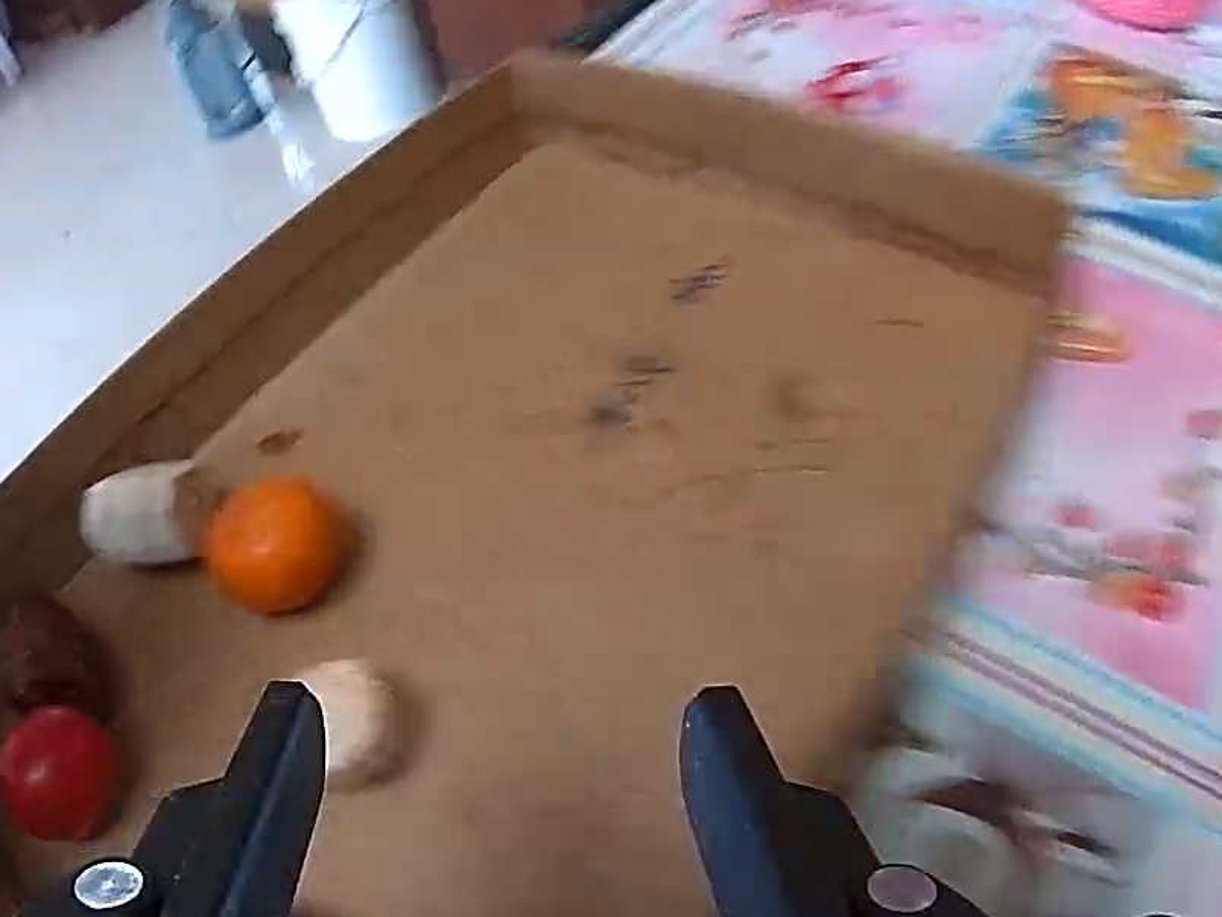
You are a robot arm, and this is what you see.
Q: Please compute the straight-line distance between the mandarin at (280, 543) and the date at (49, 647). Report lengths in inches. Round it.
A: 3 inches
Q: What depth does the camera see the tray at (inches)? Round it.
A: 11 inches
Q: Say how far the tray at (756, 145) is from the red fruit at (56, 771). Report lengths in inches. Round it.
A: 10 inches
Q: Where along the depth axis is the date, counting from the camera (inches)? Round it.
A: 8 inches
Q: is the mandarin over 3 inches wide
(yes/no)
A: no
